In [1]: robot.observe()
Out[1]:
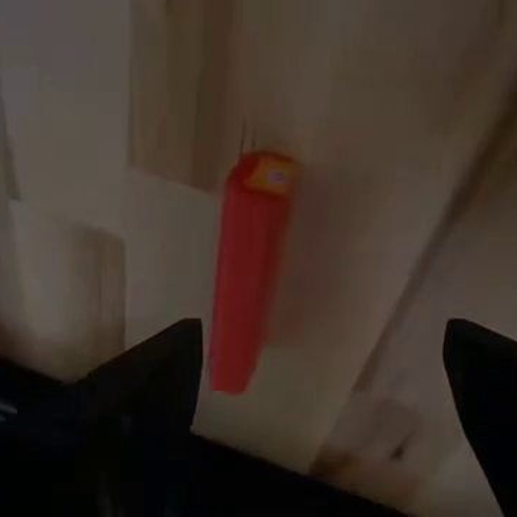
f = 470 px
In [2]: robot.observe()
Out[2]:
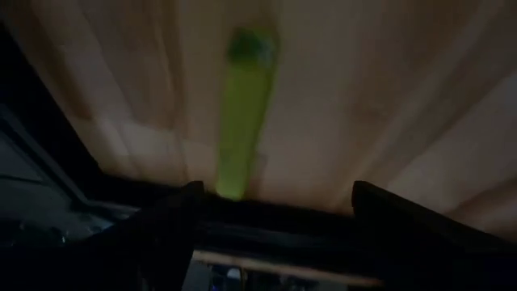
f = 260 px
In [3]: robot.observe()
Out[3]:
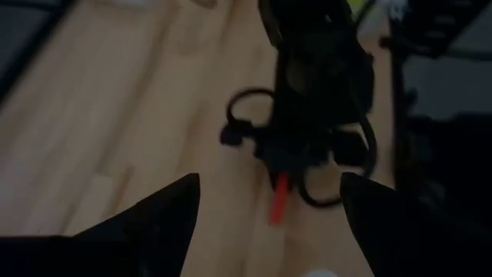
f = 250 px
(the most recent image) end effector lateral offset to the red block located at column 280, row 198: right by 4cm
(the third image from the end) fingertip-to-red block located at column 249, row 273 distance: 3cm
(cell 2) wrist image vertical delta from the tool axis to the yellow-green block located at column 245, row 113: up by 4cm
